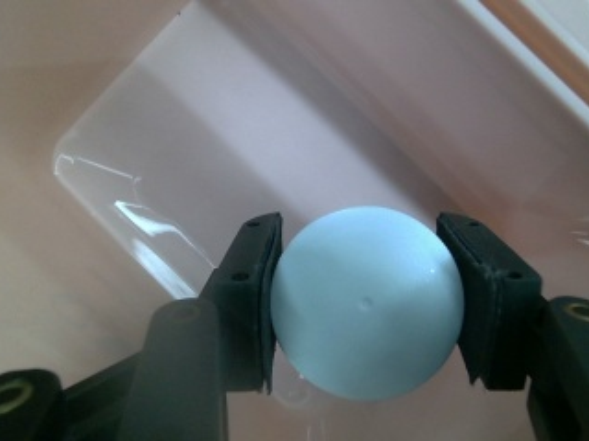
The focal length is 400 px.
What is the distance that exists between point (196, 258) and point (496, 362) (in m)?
0.174

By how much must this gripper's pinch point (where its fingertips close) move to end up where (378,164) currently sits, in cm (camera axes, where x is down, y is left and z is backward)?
(-3.6, -2.7, -9.6)

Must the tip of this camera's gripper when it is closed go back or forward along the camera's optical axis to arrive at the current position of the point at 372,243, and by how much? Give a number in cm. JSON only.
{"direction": "back", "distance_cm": 2.9}

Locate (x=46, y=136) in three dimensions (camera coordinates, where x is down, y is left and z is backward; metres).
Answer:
(-0.044, 0.128, -0.217)

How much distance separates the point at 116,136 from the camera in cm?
22.2

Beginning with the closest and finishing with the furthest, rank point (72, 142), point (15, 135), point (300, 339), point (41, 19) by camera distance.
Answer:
1. point (300, 339)
2. point (41, 19)
3. point (15, 135)
4. point (72, 142)

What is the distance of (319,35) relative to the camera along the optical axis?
0.677 feet

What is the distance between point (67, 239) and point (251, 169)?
11.1 centimetres

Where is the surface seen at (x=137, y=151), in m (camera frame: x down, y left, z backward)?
(-0.037, 0.084, -0.221)

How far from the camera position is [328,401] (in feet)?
0.722

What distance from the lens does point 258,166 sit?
8.47 inches

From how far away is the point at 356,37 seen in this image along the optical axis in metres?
0.204

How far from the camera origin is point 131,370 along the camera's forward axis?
6.7cm

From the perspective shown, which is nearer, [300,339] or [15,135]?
[300,339]

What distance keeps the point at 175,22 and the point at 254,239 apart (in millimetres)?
174

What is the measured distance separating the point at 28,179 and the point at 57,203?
18mm

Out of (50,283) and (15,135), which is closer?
(15,135)

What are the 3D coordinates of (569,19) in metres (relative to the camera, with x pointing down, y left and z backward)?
(-0.105, -0.143, -0.196)

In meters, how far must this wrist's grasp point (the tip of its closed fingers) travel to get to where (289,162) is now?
0.110

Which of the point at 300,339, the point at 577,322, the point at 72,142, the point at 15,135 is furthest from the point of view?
the point at 72,142

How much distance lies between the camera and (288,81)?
0.691ft

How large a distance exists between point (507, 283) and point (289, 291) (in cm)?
4.2

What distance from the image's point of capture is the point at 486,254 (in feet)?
0.259

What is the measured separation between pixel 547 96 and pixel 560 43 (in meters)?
0.012

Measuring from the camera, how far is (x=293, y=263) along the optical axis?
0.280ft

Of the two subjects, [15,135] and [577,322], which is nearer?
[577,322]

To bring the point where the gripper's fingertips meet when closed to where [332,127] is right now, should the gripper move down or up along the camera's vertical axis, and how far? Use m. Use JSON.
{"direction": "up", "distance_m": 0.055}
